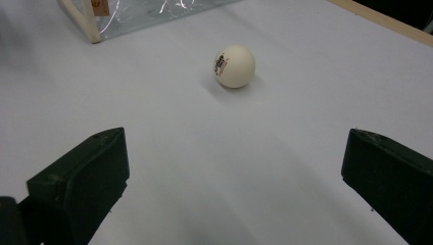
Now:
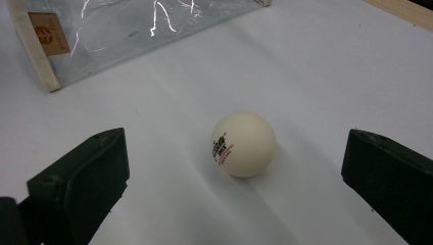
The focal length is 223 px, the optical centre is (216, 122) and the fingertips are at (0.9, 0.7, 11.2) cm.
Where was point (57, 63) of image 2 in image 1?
[100, 22]
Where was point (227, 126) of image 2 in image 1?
[225, 50]
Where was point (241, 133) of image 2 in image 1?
[234, 54]
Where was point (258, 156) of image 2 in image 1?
[244, 72]
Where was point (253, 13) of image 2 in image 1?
[241, 3]
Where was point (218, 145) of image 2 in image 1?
[218, 61]
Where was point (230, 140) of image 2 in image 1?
[226, 56]
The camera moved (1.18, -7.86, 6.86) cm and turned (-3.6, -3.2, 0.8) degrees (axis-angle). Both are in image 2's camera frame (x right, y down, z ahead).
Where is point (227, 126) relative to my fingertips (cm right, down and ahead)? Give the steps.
Match in image 1: (225, 50)
Lens distortion: small
With the camera's turn undone = (225, 50) rotated by (3.6, 3.2, -0.8) degrees = (237, 34)
Shift in y = 34 - 126 = -92 px
Pixels from centre = 34 - 122 = -88 px
Depth = (focal length * move down - pixels from centre * move ahead) / shift = (223 * (-7.86) - (-88) * 6.86) / (-92) = (-1752.78 - (-603.68)) / (-92) = -1149.1 / (-92) = 12.5 cm
Right of the camera = (x - centre x) * depth / focal length = (227 - 216) * 12.5 / 223 = 0.6 cm
Down from the camera = (y - centre y) * depth / focal length = (126 - 122) * 12.5 / 223 = 0.2 cm
Offset = (right, down, depth) - fingertips = (0.6, 0.2, 12.5) - (0.9, 0.7, 11.2) = (-0.3, -0.5, 1.3) cm
Between the fingers? maybe
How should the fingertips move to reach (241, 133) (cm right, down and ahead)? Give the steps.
Match in image 1: (234, 54)
Lens distortion: small
With the camera's turn undone = (234, 54) rotated by (3.6, 3.2, -0.8) degrees = (246, 38)
Shift in y = 38 - 133 = -95 px
Pixels from centre = 38 - 122 = -84 px
Depth = (focal length * move down - pixels from centre * move ahead) / shift = (223 * (-7.86) - (-84) * 6.86) / (-95) = (-1752.78 - (-576.24)) / (-95) = -1176.54 / (-95) = 12.4 cm
Right of the camera = (x - centre x) * depth / focal length = (241 - 216) * 12.4 / 223 = 1.4 cm
Down from the camera = (y - centre y) * depth / focal length = (133 - 122) * 12.4 / 223 = 0.6 cm
Offset = (right, down, depth) - fingertips = (1.4, 0.6, 12.4) - (0.9, 0.7, 11.2) = (0.5, -0.1, 1.2) cm
Between the fingers? maybe
